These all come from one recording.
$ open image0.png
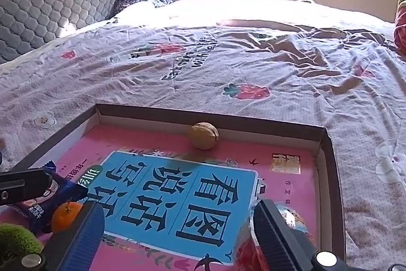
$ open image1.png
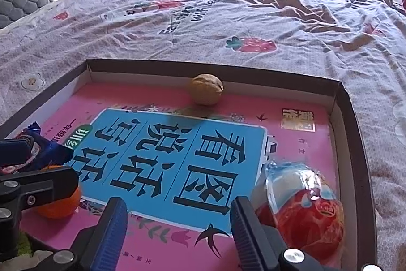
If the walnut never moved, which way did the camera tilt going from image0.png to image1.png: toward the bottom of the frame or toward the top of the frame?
Toward the bottom of the frame
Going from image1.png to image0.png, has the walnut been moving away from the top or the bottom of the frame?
The top
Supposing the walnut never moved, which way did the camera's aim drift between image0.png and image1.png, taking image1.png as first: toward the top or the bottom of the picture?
The top
